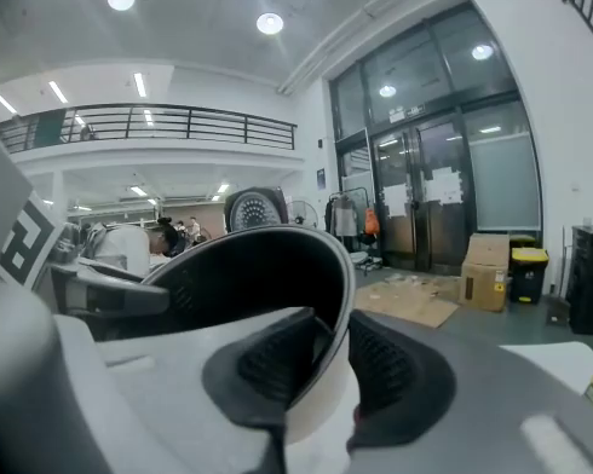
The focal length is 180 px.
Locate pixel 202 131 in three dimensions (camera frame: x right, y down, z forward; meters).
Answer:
(-2.073, -2.167, 3.428)

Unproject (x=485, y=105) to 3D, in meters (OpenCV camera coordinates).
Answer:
(2.401, -1.724, 1.225)

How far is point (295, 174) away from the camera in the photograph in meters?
4.72

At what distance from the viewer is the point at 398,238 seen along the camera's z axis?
2.81 m

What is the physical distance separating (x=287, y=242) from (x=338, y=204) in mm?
3266

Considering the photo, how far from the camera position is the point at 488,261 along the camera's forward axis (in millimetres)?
1214

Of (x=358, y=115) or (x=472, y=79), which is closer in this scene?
(x=472, y=79)

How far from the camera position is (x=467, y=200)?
1.76 m

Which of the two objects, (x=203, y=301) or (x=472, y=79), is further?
(x=472, y=79)

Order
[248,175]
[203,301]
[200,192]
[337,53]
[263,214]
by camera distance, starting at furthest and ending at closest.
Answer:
[200,192] > [248,175] > [337,53] > [263,214] > [203,301]

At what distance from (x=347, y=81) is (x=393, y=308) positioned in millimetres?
4565

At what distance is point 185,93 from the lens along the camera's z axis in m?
3.14

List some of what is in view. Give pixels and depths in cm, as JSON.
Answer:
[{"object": "inner pot", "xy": [247, 273], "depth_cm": 20.1}]

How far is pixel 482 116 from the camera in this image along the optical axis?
1.32 m

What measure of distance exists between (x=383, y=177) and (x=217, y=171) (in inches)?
142.88

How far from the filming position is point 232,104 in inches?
143.60

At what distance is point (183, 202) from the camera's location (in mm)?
7127

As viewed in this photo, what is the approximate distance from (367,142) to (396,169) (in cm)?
81.7
